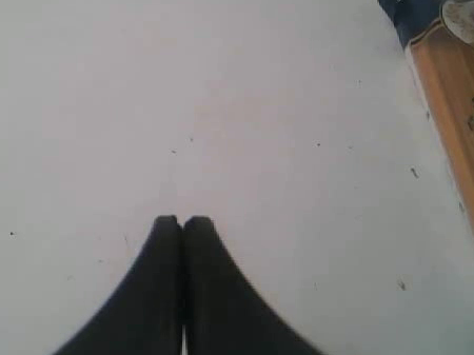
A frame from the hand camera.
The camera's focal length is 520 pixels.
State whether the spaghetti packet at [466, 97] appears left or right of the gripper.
Right.
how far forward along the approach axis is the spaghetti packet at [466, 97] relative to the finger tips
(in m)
0.194 m.
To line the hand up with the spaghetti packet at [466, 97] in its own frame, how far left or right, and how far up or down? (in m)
0.171 m right; 0.027 m down.
